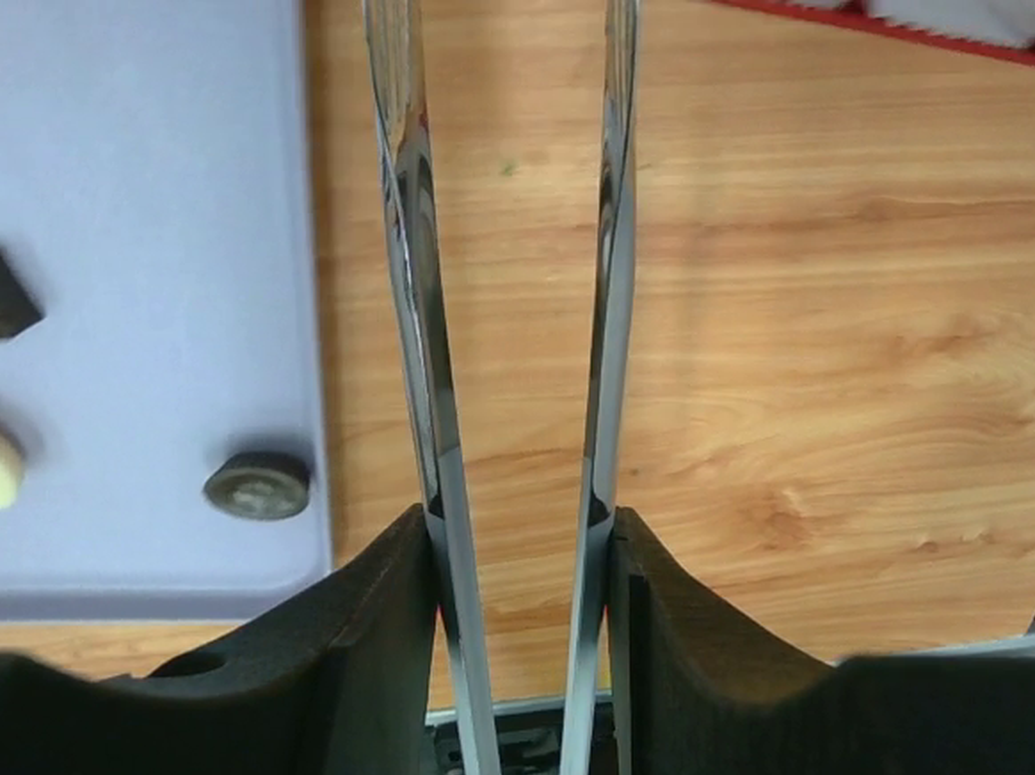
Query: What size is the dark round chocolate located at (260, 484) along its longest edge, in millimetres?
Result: 37 mm
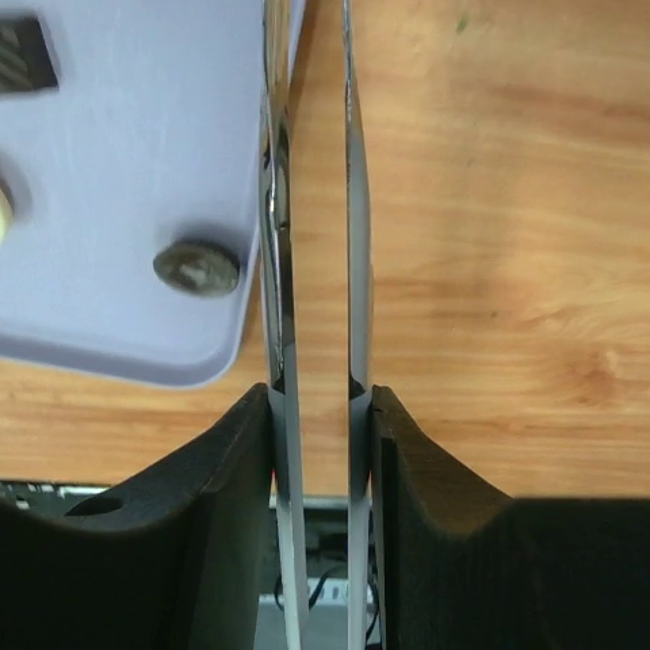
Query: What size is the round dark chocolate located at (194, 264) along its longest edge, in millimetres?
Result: 37 mm
